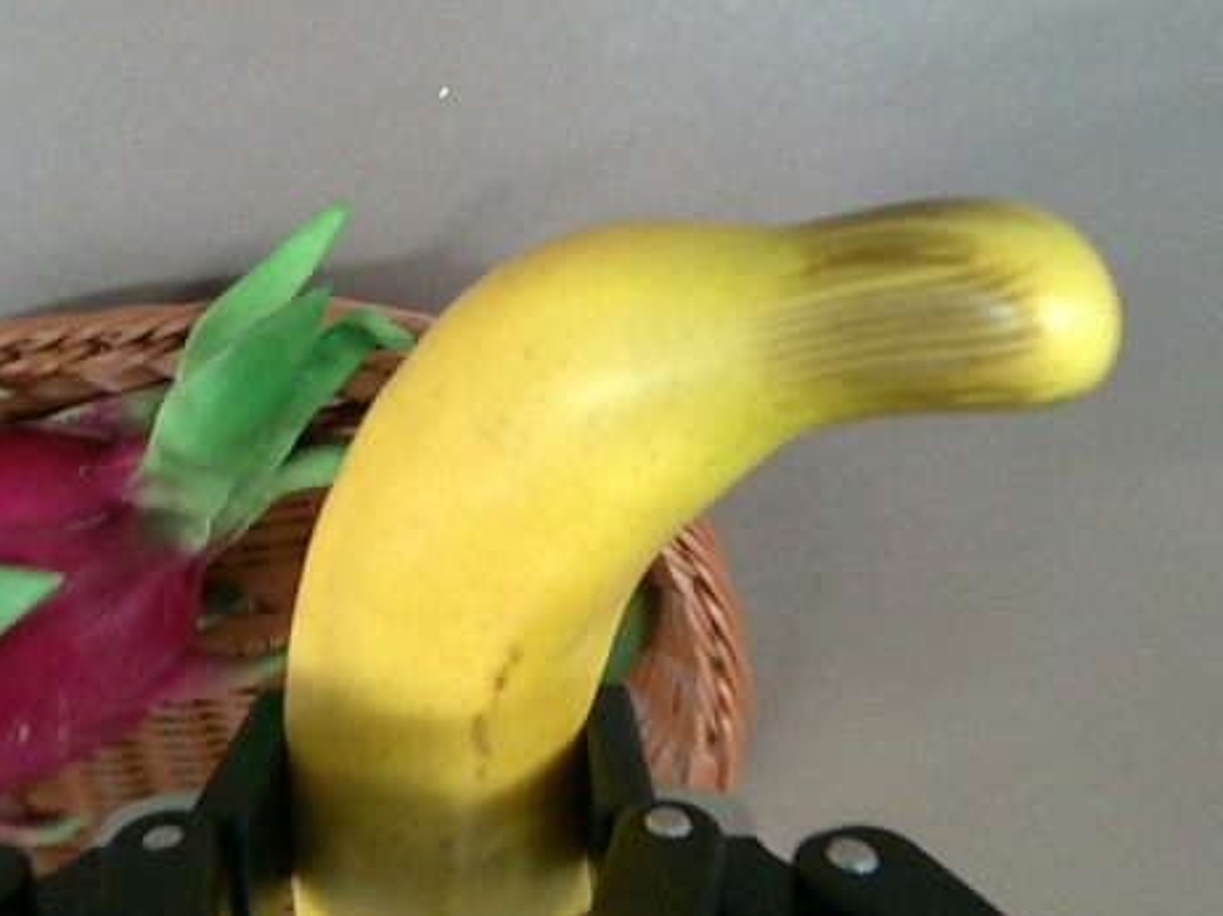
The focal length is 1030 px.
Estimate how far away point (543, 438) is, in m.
0.111
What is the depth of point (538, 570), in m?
0.116
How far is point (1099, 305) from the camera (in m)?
0.102
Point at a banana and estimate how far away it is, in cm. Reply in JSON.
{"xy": [612, 374], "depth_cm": 11.0}
